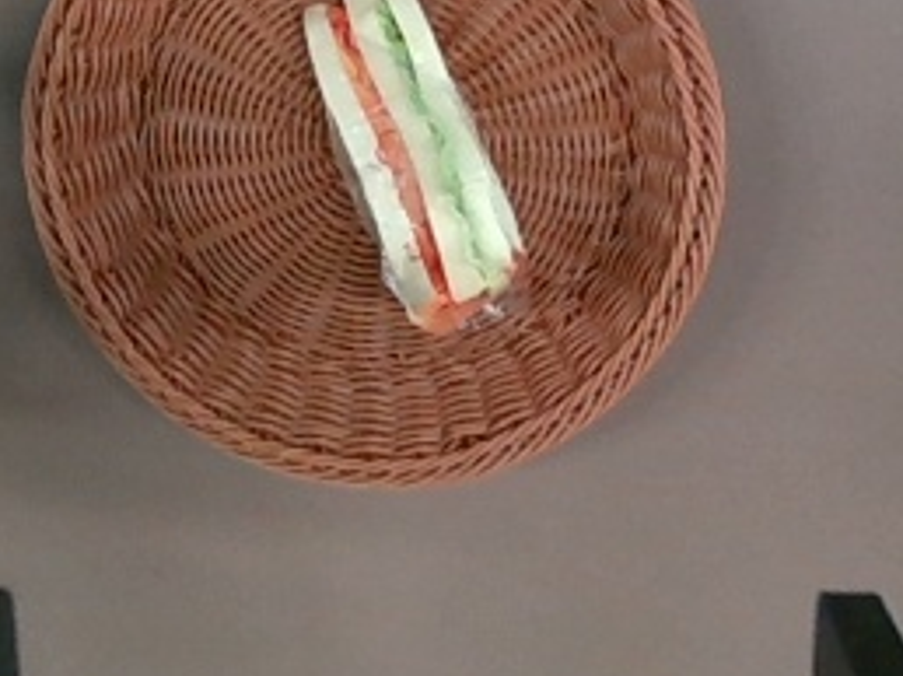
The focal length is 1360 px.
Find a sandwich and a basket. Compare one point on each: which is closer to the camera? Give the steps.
Sandwich: at (414, 155), depth ≈ 52.4 cm
Basket: at (152, 267), depth ≈ 61.4 cm
Compare the depths: 52.4 < 61.4
Closer: sandwich
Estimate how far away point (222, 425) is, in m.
0.600
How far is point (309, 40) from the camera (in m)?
0.563
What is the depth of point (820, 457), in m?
0.650
